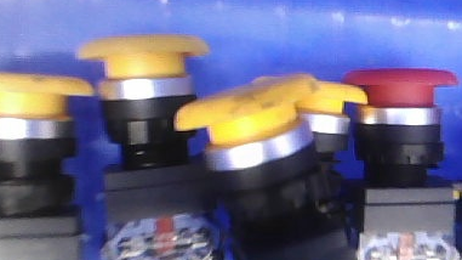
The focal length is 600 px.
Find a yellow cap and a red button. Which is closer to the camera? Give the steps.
Yellow cap: pixel (135, 55), depth ~ 16.6 cm
Red button: pixel (392, 88), depth ~ 18.9 cm
Comparison: 16.6 < 18.9
Closer to the camera: yellow cap
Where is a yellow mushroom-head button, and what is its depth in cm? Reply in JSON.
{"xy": [4, 94], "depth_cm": 15.9}
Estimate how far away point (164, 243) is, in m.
0.173
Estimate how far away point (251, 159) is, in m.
0.146
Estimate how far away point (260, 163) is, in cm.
14.6
